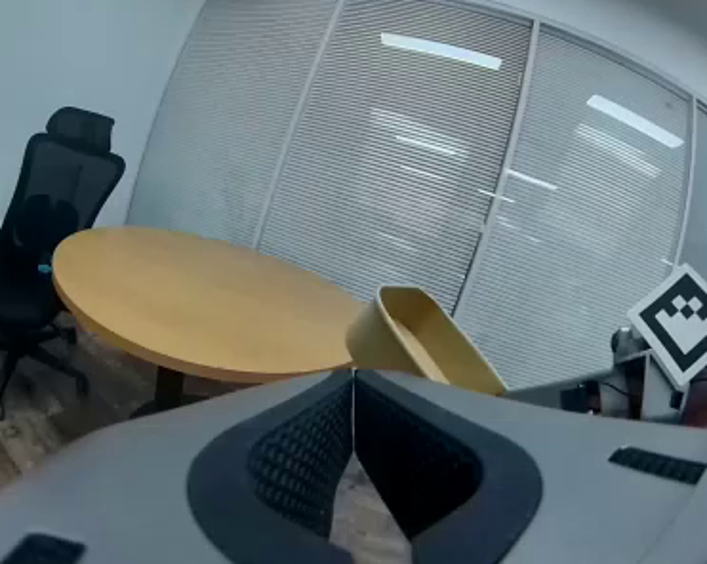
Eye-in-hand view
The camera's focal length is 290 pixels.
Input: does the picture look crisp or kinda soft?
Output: it's a bit soft and low-res, though the main things are still easy to make out.
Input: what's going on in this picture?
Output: a tilted wide-angle view past dark gripper fingers shows a yellowish open container, a round-edged wooden table and a black office chair in a room with blinds over big glass panels.
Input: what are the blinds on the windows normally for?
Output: they're for blocking light and giving some privacy.
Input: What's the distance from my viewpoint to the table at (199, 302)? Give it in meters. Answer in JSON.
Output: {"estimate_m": 0.66}
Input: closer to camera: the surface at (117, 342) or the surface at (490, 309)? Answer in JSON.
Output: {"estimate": "surface at (117, 342)"}
